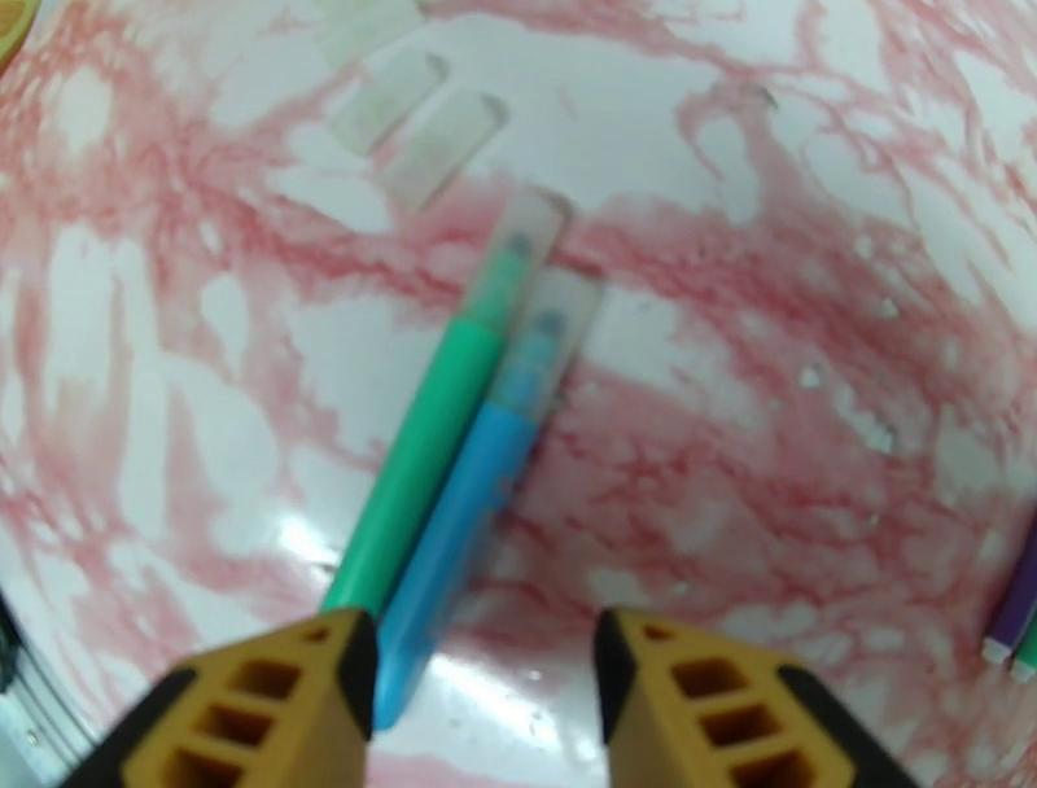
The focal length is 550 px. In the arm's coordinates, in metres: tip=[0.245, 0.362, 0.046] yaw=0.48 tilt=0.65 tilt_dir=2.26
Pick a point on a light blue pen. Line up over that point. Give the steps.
Light blue pen: at (563, 300)
Going straight down, the gripper lands at: (523, 592)
Offset right in the image ≈ 0.011 m
Offset up in the image ≈ 0.073 m
Image right, in the arm's axes = (cos(yaw), sin(yaw)) = (cos(0.48), sin(0.48)) = (0.887, 0.462)
Image up, in the arm's axes = (-sin(yaw), cos(yaw)) = (-0.462, 0.887)
Move = offset right × image right + offset up × image up = 0.011 × (0.887, 0.462) + 0.073 × (-0.462, 0.887) = (-0.024, 0.070) m
Target = tip + move = (0.245, 0.362) + (-0.024, 0.070) = (0.221, 0.432) m
Length of the move = √((-0.024)² + 0.070²) = 0.074 m
Lined up before moving (within 0.02 m)? 0.074 ≥ 0.02, so no
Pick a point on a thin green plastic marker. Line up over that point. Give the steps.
Thin green plastic marker: at (469, 351)
Going straight down, the gripper lands at: (523, 592)
Offset right in the image ≈ -0.010 m
Offset up in the image ≈ 0.058 m
Image right, in the arm's axes = (cos(yaw), sin(yaw)) = (cos(0.48), sin(0.48)) = (0.887, 0.462)
Image up, in the arm's axes = (-sin(yaw), cos(yaw)) = (-0.462, 0.887)
Move = offset right × image right + offset up × image up = -0.010 × (0.887, 0.462) + 0.058 × (-0.462, 0.887) = (-0.036, 0.047) m
Target = tip + move = (0.245, 0.362) + (-0.036, 0.047) = (0.209, 0.409) m
Length of the move = √((-0.036)² + 0.047²) = 0.059 m
Lined up before moving (within 0.02 m)? 0.059 ≥ 0.02, so no
